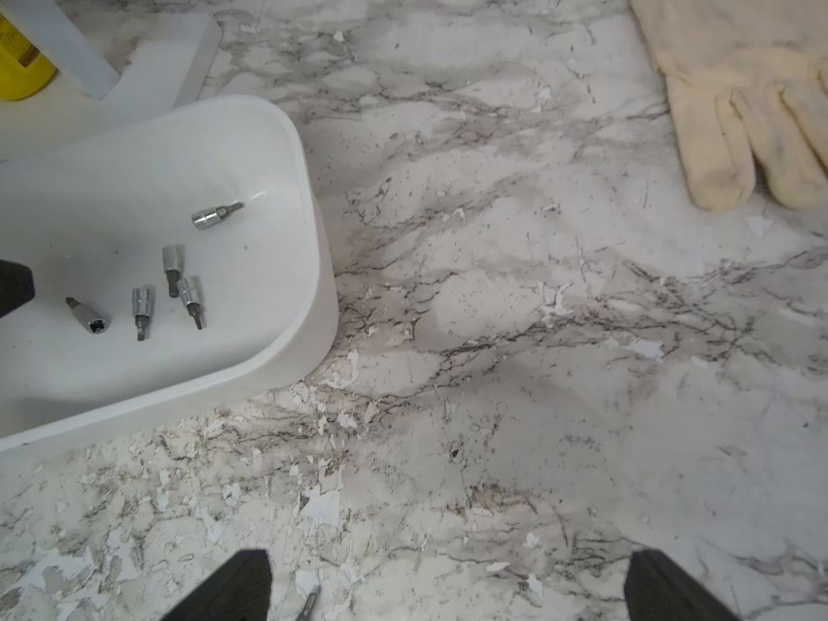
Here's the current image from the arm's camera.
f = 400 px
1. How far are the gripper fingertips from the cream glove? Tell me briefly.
Around 34.7 centimeters to the cream glove.
